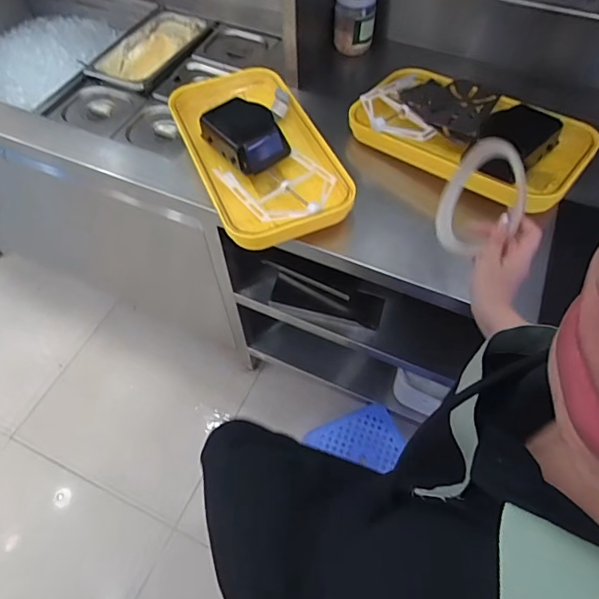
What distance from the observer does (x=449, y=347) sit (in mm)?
1046

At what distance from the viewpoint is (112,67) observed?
113.7 cm

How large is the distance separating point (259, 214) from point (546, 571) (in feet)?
2.322

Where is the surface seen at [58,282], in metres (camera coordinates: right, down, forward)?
(-0.909, -0.063, 1.778)

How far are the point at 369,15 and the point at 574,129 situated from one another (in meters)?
0.526

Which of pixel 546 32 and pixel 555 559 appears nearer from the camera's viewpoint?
pixel 555 559

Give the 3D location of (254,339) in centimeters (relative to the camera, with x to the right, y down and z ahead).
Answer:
(-13.3, 11.8, 138.0)

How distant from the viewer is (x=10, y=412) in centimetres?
150.9

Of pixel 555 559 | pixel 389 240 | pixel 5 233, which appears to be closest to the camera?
pixel 555 559

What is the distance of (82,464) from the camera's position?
1427 mm

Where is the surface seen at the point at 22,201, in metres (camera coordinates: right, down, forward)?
(-0.998, -0.353, 1.700)

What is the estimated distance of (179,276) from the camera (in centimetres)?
175.4

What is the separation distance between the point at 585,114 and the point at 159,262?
4.595 ft

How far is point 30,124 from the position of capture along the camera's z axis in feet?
3.288

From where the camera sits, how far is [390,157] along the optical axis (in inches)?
36.90

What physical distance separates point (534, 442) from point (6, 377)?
5.646 feet

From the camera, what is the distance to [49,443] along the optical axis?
1.457 meters

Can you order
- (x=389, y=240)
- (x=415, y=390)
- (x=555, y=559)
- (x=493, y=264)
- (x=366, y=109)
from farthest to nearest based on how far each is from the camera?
(x=415, y=390)
(x=366, y=109)
(x=389, y=240)
(x=493, y=264)
(x=555, y=559)

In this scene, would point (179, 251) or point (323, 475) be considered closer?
point (323, 475)

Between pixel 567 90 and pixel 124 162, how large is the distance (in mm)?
980

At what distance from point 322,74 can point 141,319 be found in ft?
3.257

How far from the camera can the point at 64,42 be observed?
1.348 metres
